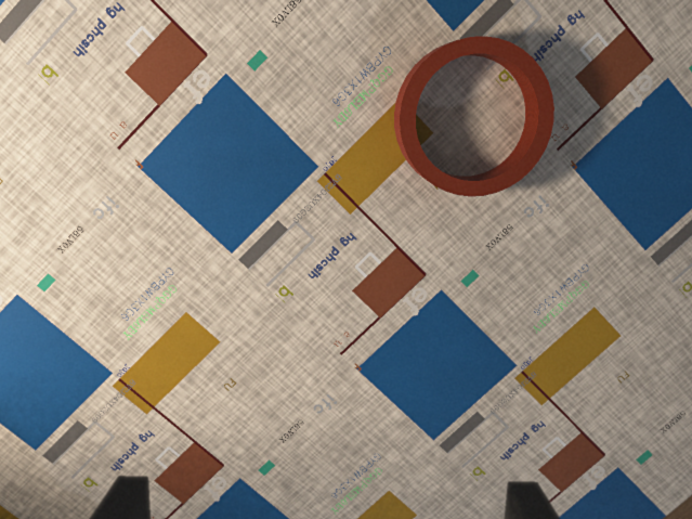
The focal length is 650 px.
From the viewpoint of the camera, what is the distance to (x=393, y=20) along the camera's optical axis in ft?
1.321

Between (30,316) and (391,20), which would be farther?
(30,316)

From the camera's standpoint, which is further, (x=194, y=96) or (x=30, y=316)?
(x=30, y=316)

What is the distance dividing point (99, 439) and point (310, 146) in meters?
0.253

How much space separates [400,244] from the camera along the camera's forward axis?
438 millimetres

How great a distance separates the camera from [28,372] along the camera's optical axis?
1.452 feet

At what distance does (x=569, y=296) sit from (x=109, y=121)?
0.327 metres

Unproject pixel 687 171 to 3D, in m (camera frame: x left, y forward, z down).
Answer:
(-0.229, 0.440, -0.059)

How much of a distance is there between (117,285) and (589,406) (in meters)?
0.346

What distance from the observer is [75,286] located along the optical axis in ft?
1.411

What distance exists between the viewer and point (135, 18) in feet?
1.286

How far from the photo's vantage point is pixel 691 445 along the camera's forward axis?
0.493m

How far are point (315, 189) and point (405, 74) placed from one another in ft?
0.302

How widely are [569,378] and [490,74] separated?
0.223 metres

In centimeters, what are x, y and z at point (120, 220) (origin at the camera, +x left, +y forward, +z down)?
(14.6, 42.1, -2.5)

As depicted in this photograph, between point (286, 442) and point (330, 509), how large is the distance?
0.214ft

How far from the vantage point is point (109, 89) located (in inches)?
15.78

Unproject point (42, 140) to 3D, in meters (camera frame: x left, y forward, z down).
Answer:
(0.189, 0.406, -0.074)

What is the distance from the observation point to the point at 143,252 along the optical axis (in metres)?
0.428

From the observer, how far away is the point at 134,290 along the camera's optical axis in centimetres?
43.4
